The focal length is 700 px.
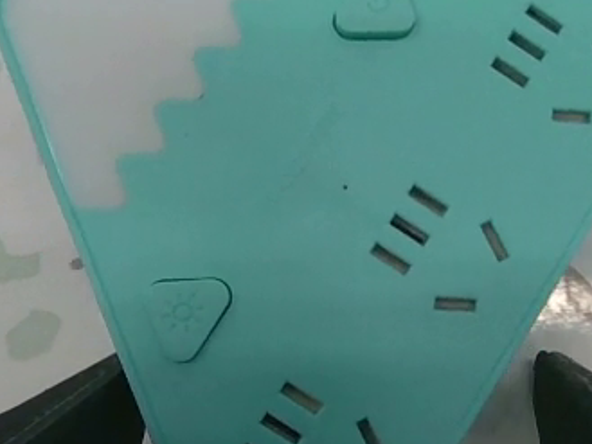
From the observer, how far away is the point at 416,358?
0.121m

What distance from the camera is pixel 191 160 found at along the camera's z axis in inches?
5.09

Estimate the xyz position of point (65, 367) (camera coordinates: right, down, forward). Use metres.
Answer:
(-0.053, 0.034, 0.167)

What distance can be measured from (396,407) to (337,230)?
0.107ft

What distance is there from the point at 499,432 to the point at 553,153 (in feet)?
0.201

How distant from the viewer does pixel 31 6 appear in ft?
0.463

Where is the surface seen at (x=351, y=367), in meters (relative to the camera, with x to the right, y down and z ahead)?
(0.010, 0.025, 0.120)

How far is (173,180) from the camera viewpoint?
0.128 m

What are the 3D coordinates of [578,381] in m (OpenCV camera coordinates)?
(0.049, 0.028, 0.115)

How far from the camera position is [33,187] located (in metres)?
0.180

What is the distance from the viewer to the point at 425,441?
0.119 m

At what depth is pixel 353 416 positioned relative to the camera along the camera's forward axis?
0.390 feet

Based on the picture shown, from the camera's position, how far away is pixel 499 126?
0.127 m

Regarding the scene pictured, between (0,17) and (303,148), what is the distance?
0.209 feet

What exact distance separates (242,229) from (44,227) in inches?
2.88

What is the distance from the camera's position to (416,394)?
0.121m
